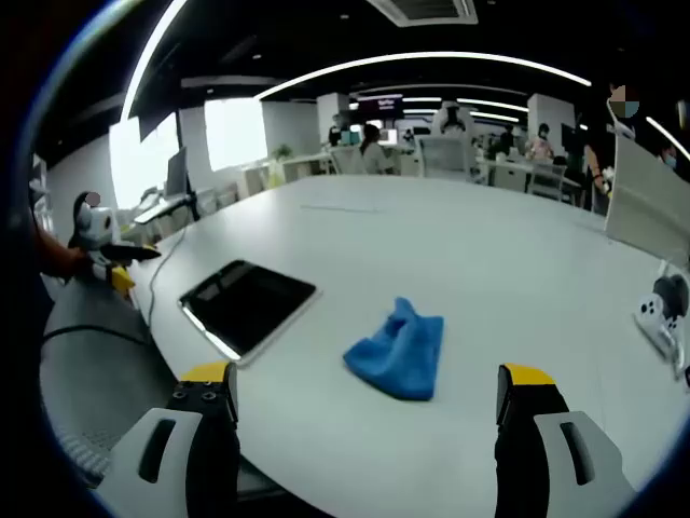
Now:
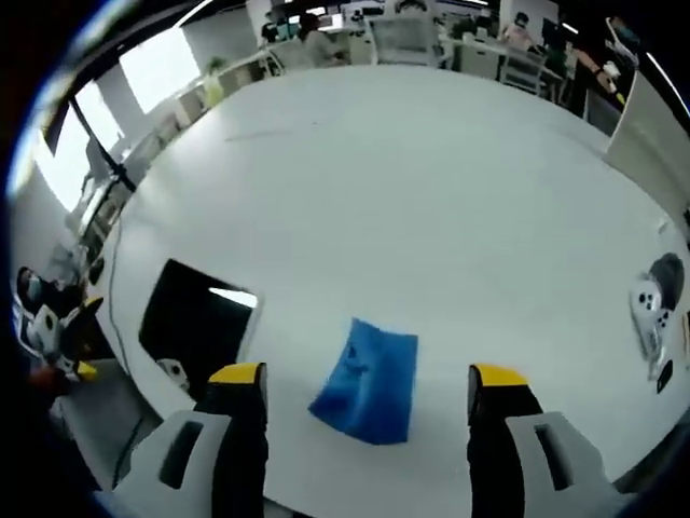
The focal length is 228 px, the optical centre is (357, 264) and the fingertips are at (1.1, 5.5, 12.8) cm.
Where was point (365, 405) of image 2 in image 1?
[398, 358]
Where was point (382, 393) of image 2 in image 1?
[413, 351]
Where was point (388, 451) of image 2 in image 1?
[413, 406]
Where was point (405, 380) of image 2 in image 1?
[433, 346]
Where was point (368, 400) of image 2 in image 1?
[401, 351]
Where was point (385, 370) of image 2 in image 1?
[417, 339]
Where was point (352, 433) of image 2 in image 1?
[380, 384]
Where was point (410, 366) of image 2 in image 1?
[437, 338]
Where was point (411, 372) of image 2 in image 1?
[438, 343]
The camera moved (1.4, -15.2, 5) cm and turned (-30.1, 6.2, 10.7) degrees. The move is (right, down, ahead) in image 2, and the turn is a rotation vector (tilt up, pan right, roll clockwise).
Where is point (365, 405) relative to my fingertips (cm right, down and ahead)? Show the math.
In image 1: (398, 358)
Lens distortion: too large to triangulate
Depth by eye ~ 16.6 cm
Right of the camera ~ 0.7 cm
Down from the camera ~ 11.9 cm
Offset = (right, down, depth) - fingertips = (0.7, 11.9, 16.6) - (1.1, 5.5, 12.8) = (-0.4, 6.4, 3.8) cm
Between the fingers? no
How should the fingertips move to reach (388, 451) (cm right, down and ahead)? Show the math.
In image 1: (413, 406)
Lens distortion: too large to triangulate
Depth by eye ~ 15.8 cm
Right of the camera ~ 2.9 cm
Down from the camera ~ 17.5 cm
Offset = (right, down, depth) - fingertips = (2.9, 17.5, 15.8) - (1.1, 5.5, 12.8) = (1.8, 12.0, 3.0) cm
Between the fingers? no
